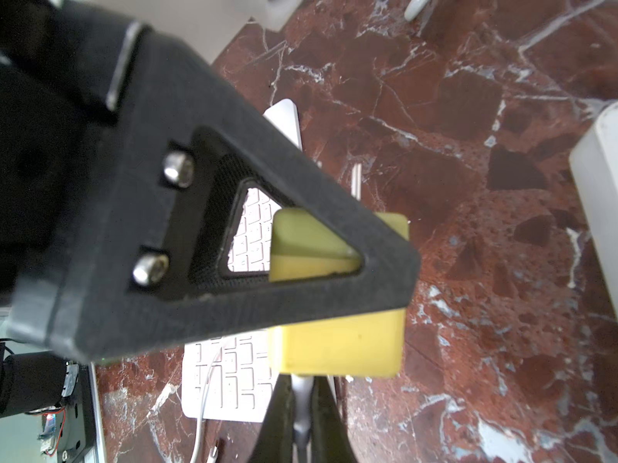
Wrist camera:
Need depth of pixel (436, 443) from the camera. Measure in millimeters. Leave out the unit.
139

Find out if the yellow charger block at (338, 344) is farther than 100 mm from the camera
No.

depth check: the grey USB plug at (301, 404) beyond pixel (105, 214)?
Yes.

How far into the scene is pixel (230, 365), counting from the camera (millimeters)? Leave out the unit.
211

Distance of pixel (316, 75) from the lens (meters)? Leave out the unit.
0.238

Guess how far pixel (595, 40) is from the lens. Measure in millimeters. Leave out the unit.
144

